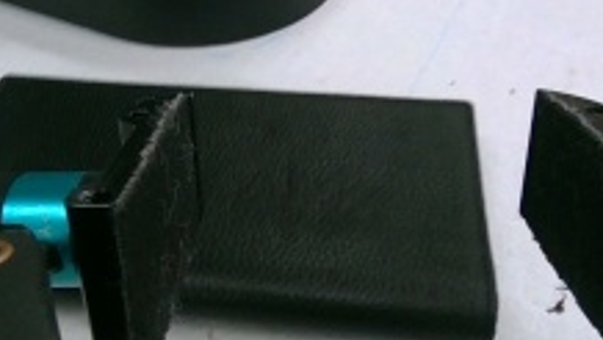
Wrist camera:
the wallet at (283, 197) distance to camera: 0.203 metres
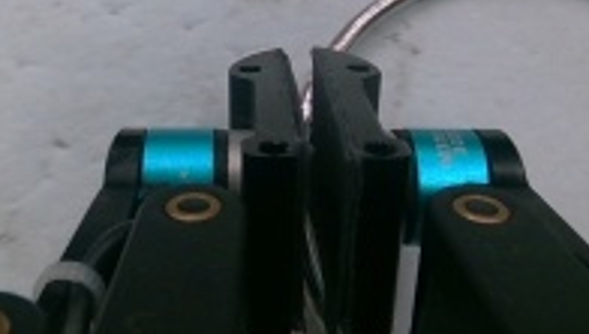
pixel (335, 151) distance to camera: 0.083 metres
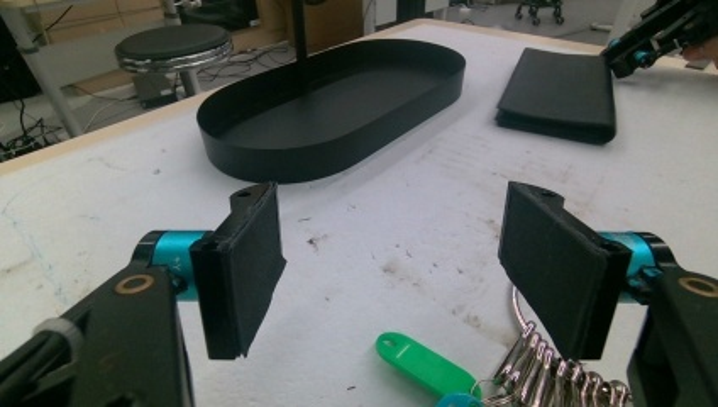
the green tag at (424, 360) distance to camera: 0.161 metres
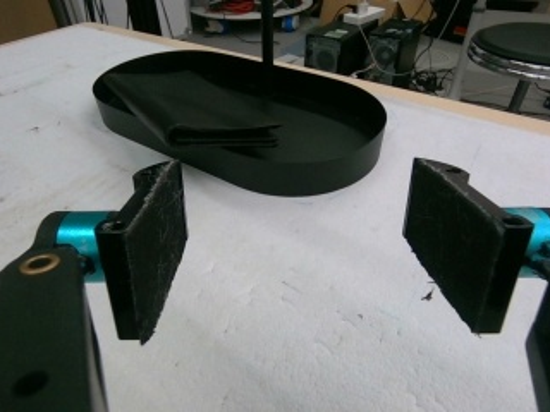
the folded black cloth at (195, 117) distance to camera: 0.267 metres
